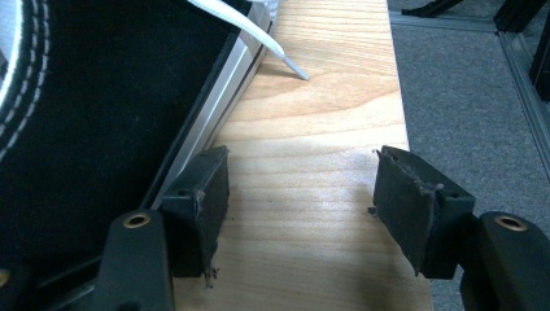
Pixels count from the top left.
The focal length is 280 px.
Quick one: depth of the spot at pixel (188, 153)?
Its depth is about 8.5 cm.
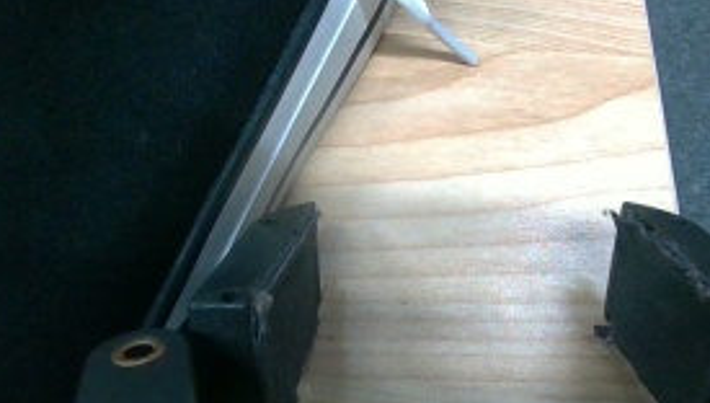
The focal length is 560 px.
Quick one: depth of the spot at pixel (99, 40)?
Its depth is about 7.8 cm.
